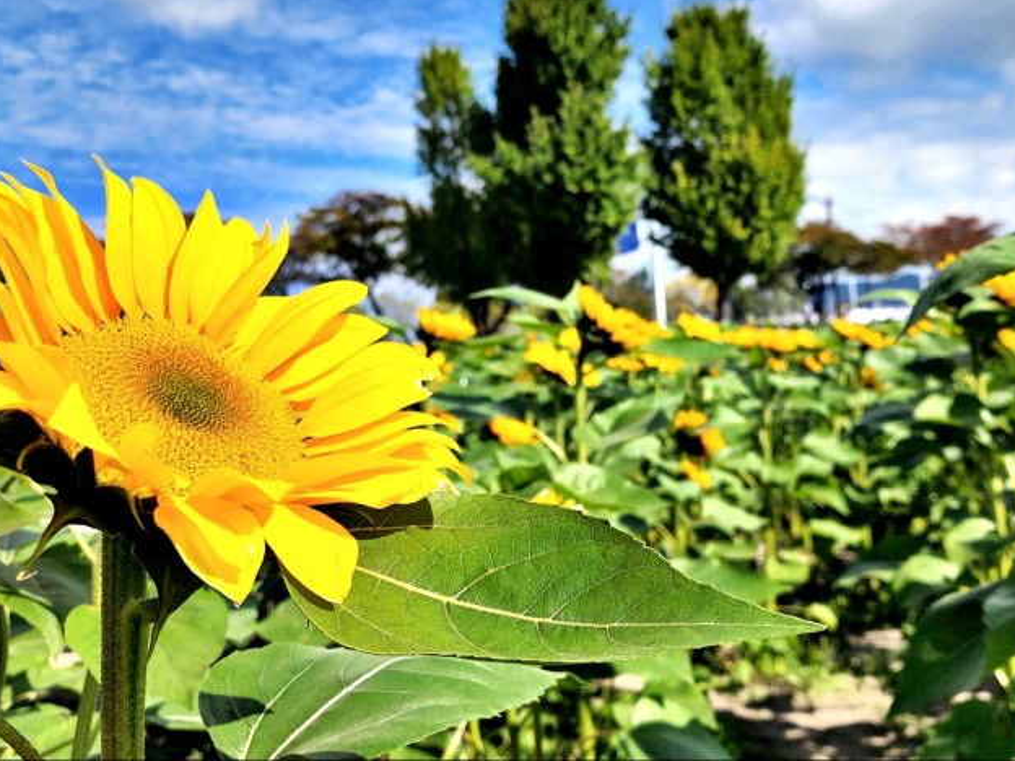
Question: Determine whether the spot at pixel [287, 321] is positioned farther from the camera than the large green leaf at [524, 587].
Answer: yes

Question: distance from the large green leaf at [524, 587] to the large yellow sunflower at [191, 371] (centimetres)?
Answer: 14.7 centimetres

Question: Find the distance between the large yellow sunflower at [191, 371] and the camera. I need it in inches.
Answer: 17.5 inches

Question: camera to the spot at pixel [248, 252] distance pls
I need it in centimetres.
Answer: 46.2 centimetres

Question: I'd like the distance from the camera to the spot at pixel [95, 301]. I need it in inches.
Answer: 17.3 inches

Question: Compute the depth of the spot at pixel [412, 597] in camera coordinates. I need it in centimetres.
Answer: 40.3 centimetres

